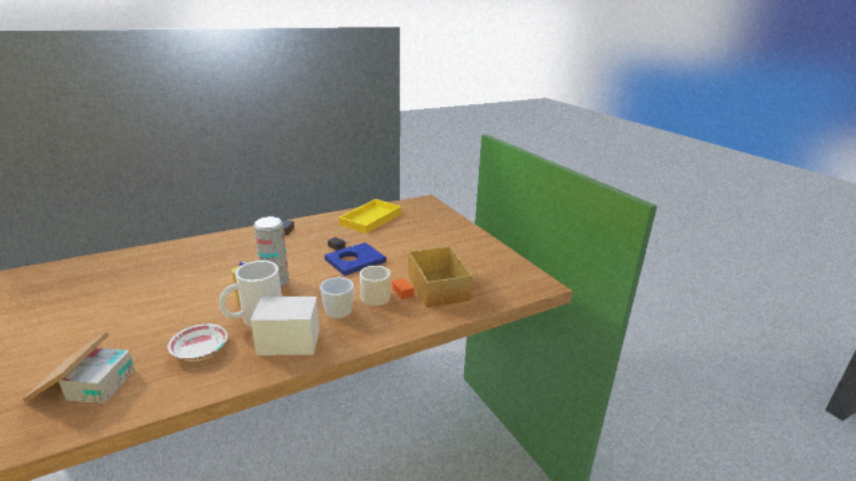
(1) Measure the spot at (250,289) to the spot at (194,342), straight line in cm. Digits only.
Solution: 12
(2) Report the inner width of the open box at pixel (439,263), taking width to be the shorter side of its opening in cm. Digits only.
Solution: 9
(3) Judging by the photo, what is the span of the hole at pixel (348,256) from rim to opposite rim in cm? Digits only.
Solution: 4
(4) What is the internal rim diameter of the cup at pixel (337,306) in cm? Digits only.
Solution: 5
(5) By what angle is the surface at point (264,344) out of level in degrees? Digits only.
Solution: 90
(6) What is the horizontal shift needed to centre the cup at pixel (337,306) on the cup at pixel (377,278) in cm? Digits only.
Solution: 8
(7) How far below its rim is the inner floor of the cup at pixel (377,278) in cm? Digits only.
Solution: 5
